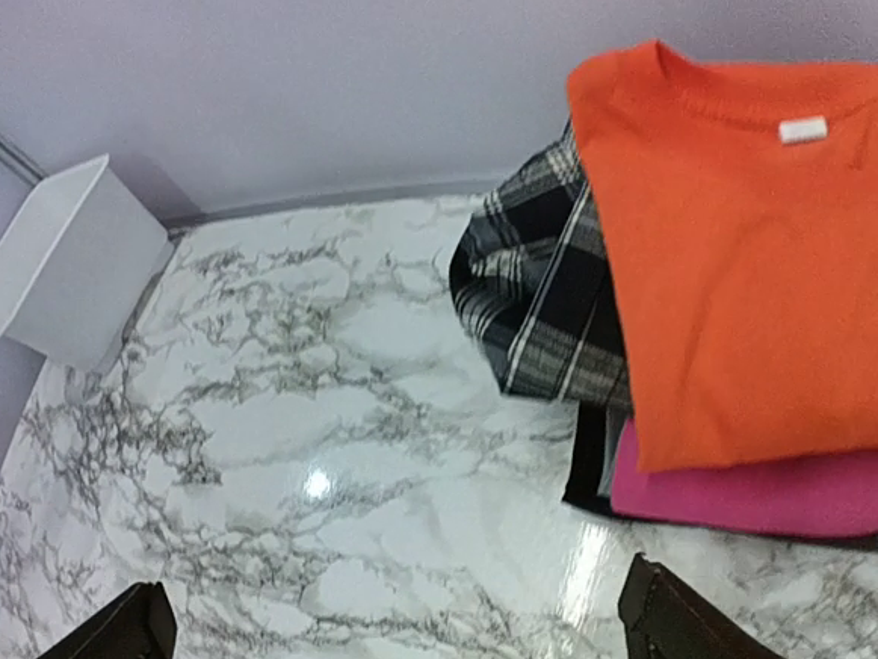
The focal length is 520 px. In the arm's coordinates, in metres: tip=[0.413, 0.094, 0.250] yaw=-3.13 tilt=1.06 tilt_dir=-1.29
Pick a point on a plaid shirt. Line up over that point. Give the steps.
Plaid shirt: pixel (538, 290)
Spot straight below the gripper: (554, 623)
Offset right in the image ≈ 0.032 m (measured parallel to the ground, though from here the point appears left of the landing spot)
Offset up in the image ≈ 0.153 m
Image right, in the arm's axes = (cos(yaw), sin(yaw)) = (cos(-3.13), sin(-3.13)) = (-1.000, -0.012)
Image up, in the arm's axes = (-sin(yaw), cos(yaw)) = (0.012, -1.000)
Move = offset right × image right + offset up × image up = 0.032 × (-1.000, -0.012) + 0.153 × (0.012, -1.000) = (-0.030, -0.153) m
New position = tip + move = (0.413, 0.094) + (-0.030, -0.153) = (0.383, -0.059) m
Length of the move = √((-0.030)² + (-0.153)²) = 0.156 m
Lined up before the move (within 0.02 m)? 0.156 ≥ 0.02, so no
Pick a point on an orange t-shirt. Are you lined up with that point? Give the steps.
Orange t-shirt: pixel (727, 253)
Spot straight below the gripper: (554, 623)
Offset right in the image ≈ 0.121 m
Offset up in the image ≈ 0.129 m
Image right, in the arm's axes = (cos(yaw), sin(yaw)) = (cos(-3.13), sin(-3.13)) = (-1.000, -0.012)
Image up, in the arm's axes = (-sin(yaw), cos(yaw)) = (0.012, -1.000)
Move = offset right × image right + offset up × image up = 0.121 × (-1.000, -0.012) + 0.129 × (0.012, -1.000) = (-0.119, -0.130) m
New position = tip + move = (0.413, 0.094) + (-0.119, -0.130) = (0.294, -0.036) m
Length of the move = √((-0.119)² + (-0.130)²) = 0.176 m
Lined up (within 0.02 m)? 0.176 ≥ 0.02, so no
